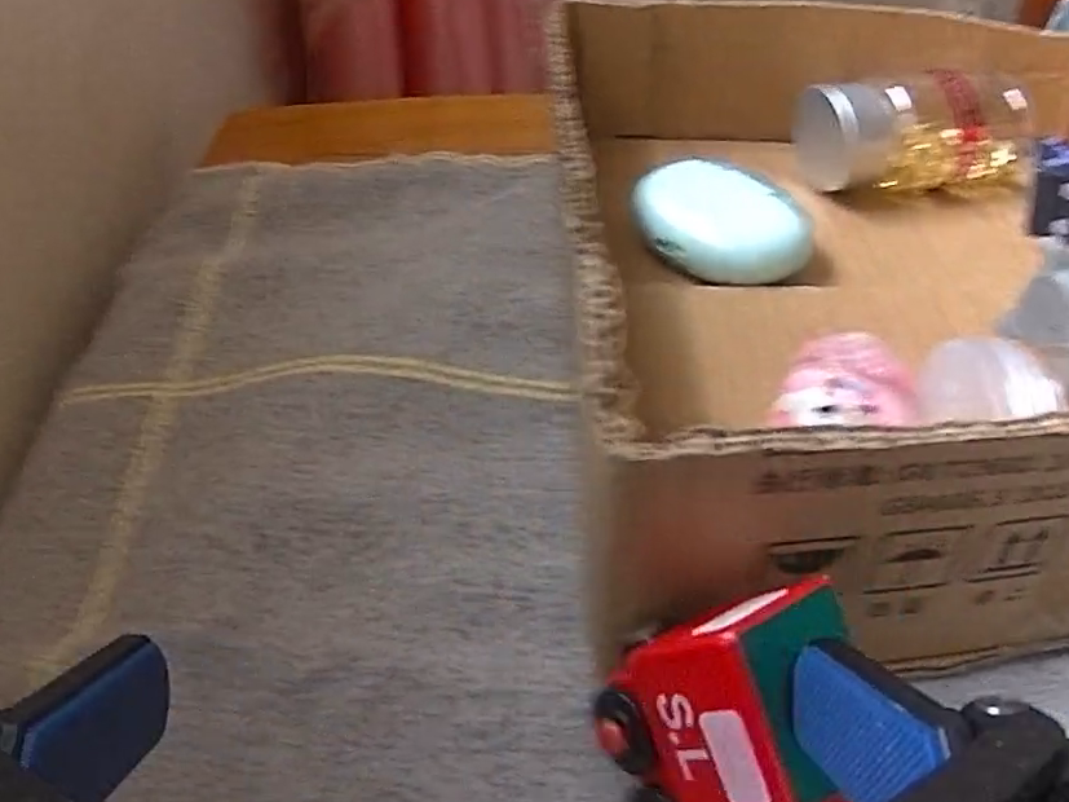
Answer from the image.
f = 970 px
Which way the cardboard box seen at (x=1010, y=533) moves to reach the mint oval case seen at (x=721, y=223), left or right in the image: left.
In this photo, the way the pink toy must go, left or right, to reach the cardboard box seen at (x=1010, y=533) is right.
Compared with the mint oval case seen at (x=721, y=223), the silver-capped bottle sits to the right in the photo.
